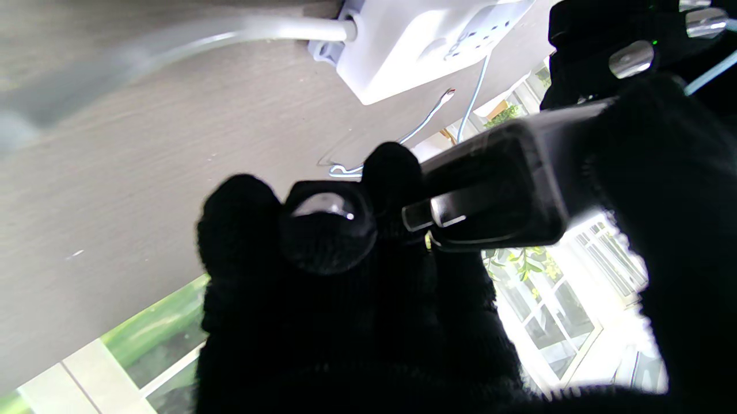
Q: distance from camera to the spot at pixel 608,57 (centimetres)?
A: 13.1 centimetres
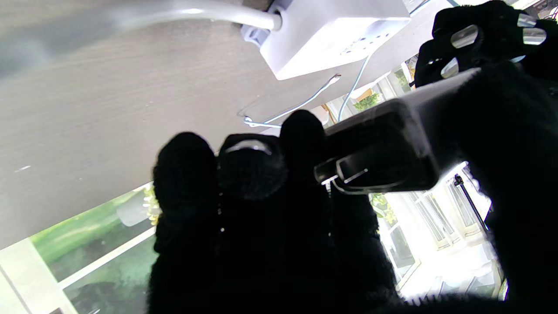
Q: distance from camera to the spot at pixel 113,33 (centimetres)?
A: 8.5 centimetres
